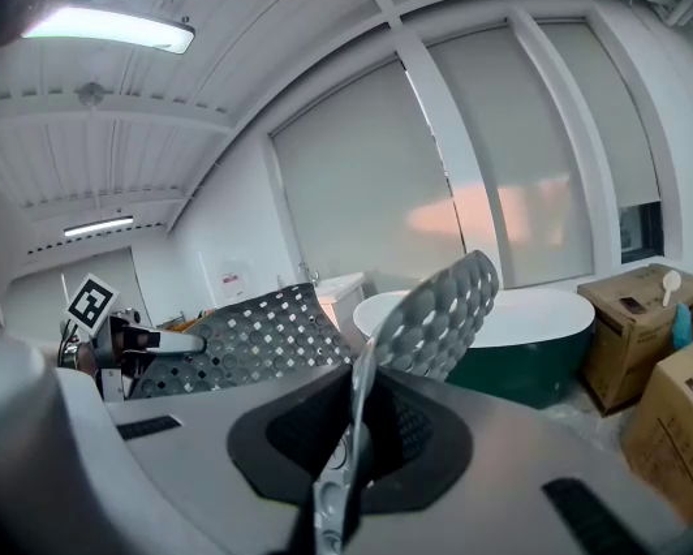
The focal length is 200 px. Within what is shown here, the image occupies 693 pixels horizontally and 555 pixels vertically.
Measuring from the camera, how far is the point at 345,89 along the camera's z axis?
53.87 inches

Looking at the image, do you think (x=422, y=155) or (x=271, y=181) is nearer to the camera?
(x=422, y=155)

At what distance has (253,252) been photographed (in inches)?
89.93

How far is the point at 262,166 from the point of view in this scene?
6.161 ft

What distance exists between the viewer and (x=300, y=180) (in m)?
1.866

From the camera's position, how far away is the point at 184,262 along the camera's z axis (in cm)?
376.0

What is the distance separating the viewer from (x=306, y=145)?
1.721 metres

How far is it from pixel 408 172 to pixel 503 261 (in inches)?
38.90

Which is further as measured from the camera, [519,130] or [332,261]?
[332,261]

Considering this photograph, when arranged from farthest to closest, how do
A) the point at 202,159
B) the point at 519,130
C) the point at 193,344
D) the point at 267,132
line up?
the point at 202,159
the point at 267,132
the point at 519,130
the point at 193,344

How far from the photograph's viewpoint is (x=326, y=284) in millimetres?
1725

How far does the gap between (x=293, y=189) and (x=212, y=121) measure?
46.06 inches

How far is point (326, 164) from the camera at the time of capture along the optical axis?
1.675 m

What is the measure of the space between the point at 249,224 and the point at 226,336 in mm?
2296

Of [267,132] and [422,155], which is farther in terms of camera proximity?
[267,132]

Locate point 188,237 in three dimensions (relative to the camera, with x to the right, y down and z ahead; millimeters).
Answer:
(-3179, -758, 3351)

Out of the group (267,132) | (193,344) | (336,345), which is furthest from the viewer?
(267,132)

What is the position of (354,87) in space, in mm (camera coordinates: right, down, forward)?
(45, -1689, 1327)

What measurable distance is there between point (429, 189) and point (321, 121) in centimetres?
123.5

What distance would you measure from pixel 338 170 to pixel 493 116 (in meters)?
1.333

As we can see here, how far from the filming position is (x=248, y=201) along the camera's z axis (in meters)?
2.123

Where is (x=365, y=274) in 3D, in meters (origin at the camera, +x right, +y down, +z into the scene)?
(0.171, -0.029, 1.775)

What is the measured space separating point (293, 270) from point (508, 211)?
1970mm
